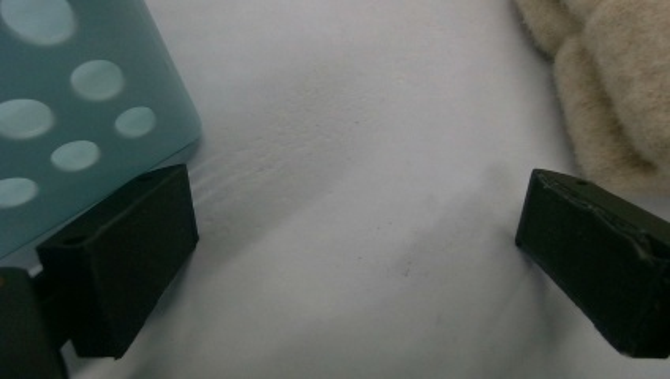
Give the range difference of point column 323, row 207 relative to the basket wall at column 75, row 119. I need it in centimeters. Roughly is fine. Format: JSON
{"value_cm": 3}
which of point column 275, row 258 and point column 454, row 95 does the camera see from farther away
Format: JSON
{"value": "point column 454, row 95"}
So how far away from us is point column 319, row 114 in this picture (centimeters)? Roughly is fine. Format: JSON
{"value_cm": 11}
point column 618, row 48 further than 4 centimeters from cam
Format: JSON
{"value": true}
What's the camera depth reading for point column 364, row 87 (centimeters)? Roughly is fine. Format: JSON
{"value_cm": 12}
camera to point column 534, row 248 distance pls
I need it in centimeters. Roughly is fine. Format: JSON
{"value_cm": 8}
